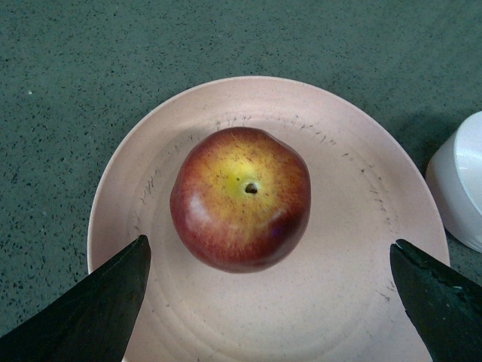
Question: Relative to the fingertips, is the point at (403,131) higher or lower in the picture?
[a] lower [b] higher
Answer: [b]

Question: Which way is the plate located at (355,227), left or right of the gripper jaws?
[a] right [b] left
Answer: [a]

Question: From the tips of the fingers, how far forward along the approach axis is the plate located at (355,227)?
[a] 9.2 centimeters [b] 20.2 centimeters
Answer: [a]

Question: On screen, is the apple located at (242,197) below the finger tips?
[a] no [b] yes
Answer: [a]

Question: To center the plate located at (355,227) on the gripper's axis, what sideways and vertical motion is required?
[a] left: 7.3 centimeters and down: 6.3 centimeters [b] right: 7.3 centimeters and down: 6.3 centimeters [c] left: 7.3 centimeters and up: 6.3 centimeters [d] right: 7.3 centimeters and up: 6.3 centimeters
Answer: [b]

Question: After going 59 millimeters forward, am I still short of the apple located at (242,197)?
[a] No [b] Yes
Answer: [a]

